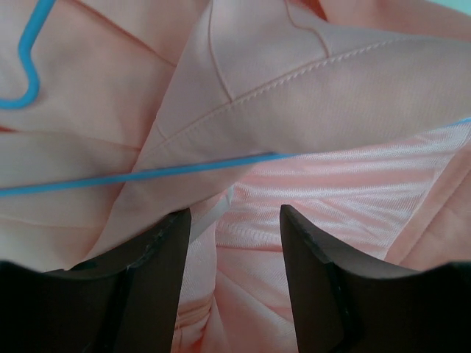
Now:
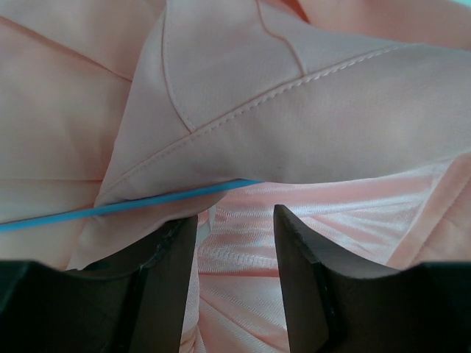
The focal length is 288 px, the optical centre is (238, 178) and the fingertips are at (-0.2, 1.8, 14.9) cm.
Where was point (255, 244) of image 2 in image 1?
[270, 222]
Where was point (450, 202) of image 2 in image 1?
[450, 192]
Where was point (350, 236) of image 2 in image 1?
[357, 219]
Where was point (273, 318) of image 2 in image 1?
[285, 291]
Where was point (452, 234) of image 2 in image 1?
[452, 221]
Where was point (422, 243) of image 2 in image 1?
[424, 229]
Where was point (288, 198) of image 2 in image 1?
[301, 181]
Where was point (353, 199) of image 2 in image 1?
[361, 185]
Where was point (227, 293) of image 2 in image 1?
[243, 265]
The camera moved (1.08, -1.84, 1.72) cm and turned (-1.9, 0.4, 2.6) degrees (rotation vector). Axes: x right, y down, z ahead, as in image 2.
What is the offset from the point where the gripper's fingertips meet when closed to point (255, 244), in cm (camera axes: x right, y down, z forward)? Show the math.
Same point in image 1: (270, 222)
Lens distortion: small
Corrected for the turn = (270, 222) rotated by (1.9, -0.4, -2.6) degrees = (270, 211)
Shift in y = 211 − 244 = -33 px
Pixels from centre = 211 − 178 = 33 px
Depth = (focal length × move down − pixels from centre × move ahead) / shift = (288 × (-1.84) − 33 × 1.72) / (-33) = (-529.92 − 56.76) / (-33) = -586.68 / (-33) = 17.8 cm
Right of the camera = (x − centre x) × depth / focal length = (255 − 238) × 17.8 / 288 = 1.1 cm
Down from the camera = (y − centre y) × depth / focal length = (244 − 178) × 17.8 / 288 = 4.1 cm
Offset = (right, down, depth) − fingertips = (1.1, 4.1, 17.8) − (-0.2, 1.8, 14.9) = (1.3, 2.3, 2.9) cm
Would the fingertips close on that exact spot? no
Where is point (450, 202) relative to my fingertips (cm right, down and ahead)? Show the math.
Same point in image 1: (450, 192)
Lens distortion: small
Corrected for the turn = (450, 192) rotated by (1.9, -0.4, -2.6) degrees = (447, 173)
Shift in y = 173 − 202 = -29 px
Pixels from centre = 173 − 178 = -5 px
Depth = (focal length × move down − pixels from centre × move ahead) / shift = (288 × (-1.84) − (-5) × 1.72) / (-29) = (-529.92 − (-8.6)) / (-29) = -521.32 / (-29) = 18.0 cm
Right of the camera ≈ 13.4 cm
Down from the camera ≈ 1.5 cm
Offset = (right, down, depth) − fingertips = (13.4, 1.5, 18.0) − (-0.2, 1.8, 14.9) = (13.6, -0.3, 3.1) cm
Would the fingertips close on that exact spot? no
